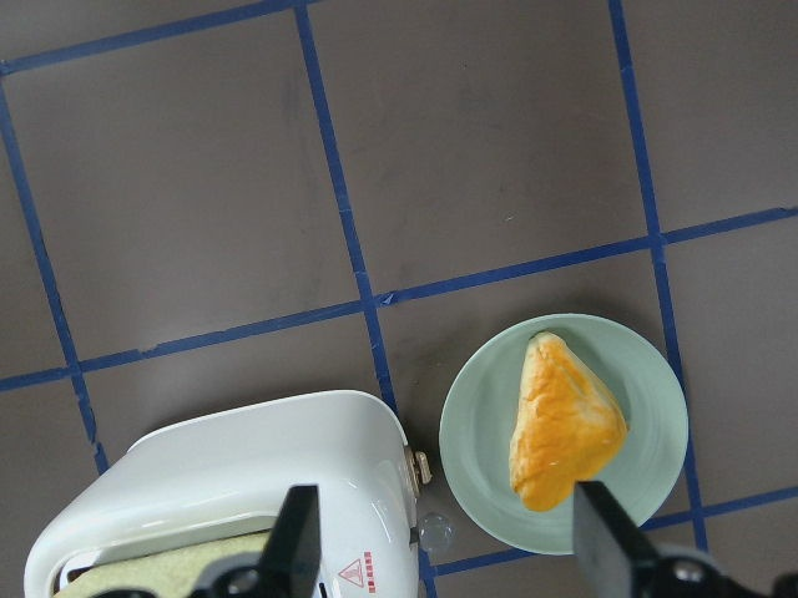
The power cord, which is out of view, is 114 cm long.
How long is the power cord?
114 cm

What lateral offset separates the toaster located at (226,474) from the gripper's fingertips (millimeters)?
114 millimeters left.

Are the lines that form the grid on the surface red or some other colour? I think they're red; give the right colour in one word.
Blue

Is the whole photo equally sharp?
No, the gripper fingers close to the camera are blurry while the surface beyond them is fairly sharp.

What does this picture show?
A white toaster-like appliance and a pale green plate holding a golden, triangular pastry sit on a brown surface marked with a grid of blue lines, with dark gripper fingers at the bottom edge.

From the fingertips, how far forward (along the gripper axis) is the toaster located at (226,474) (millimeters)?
169 millimeters.

